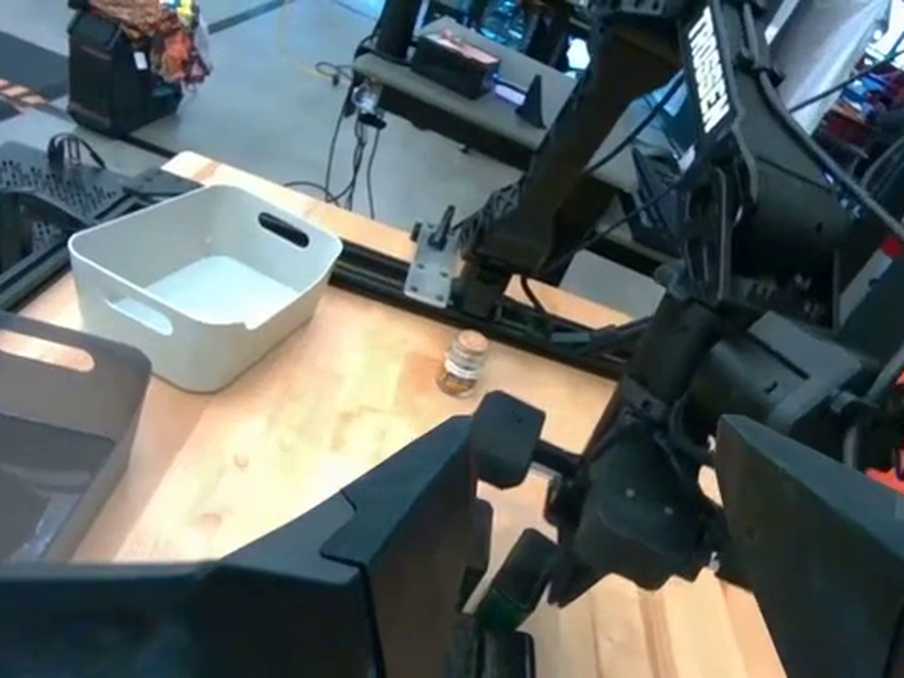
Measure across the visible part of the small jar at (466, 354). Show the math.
Actual size ~ 6.6 cm
Opposite edges: (453, 393), (475, 331)
Size in the image = sqrt((475 - 453)**2 + (393 - 331)**2) = 66 px
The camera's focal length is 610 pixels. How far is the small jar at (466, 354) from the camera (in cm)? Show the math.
Distance from the camera = focal length * actual size / size in the image = 610 * 6.6 / 66 = 61.0 cm
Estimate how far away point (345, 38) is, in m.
3.92
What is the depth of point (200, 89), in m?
2.74
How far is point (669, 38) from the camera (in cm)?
45.4
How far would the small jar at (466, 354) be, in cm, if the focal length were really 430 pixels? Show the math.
Distance from the camera = focal length * actual size / size in the image = 430 * 6.6 / 66 = 43.0 cm
